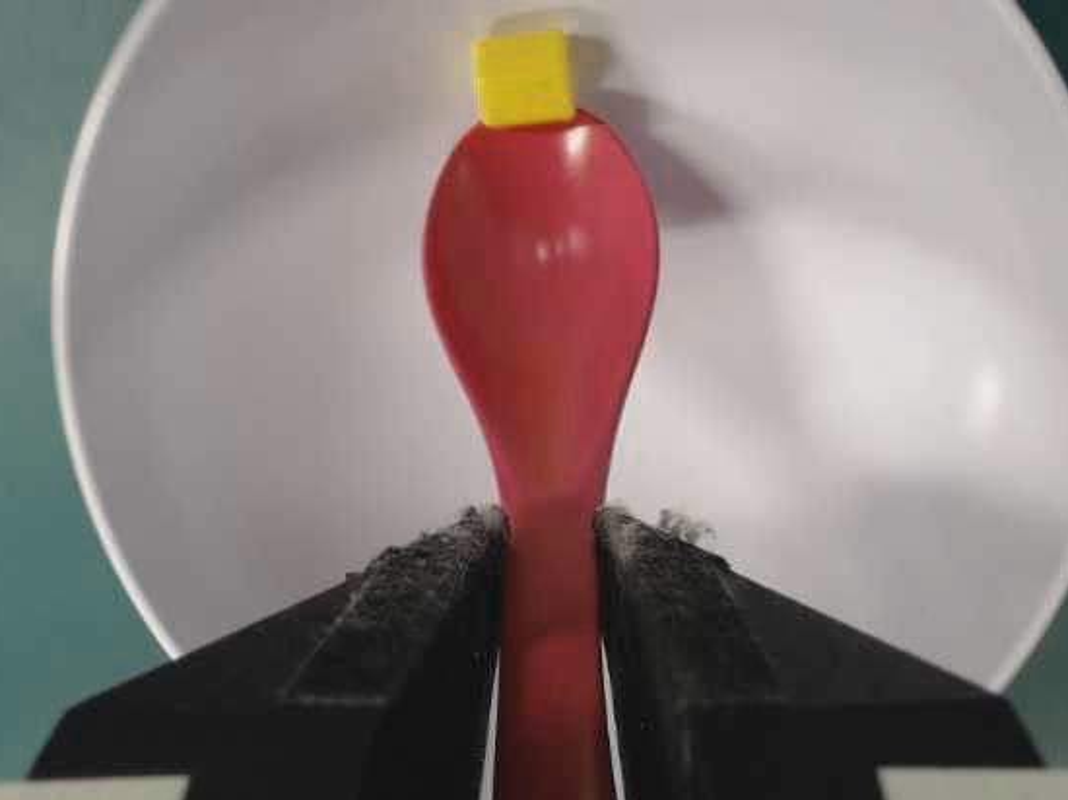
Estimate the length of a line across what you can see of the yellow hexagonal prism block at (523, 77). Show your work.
Real size: about 1.4 cm
Edges: (474, 81), (571, 75)
Size in the image = sqrt((571 - 474)^2 + (81 - 75)^2) = 97 px
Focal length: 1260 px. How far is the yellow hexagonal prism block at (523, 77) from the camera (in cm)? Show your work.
Distance from the camera = focal length * real size / size in the image = 1260 * 1.4 / 97 = 18.2 cm
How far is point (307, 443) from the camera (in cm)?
21.8
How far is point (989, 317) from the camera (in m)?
0.186
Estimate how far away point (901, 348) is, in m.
0.202
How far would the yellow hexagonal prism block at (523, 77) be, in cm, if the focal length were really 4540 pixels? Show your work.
Distance from the camera = focal length * real size / size in the image = 4540 * 1.4 / 97 = 65.5 cm
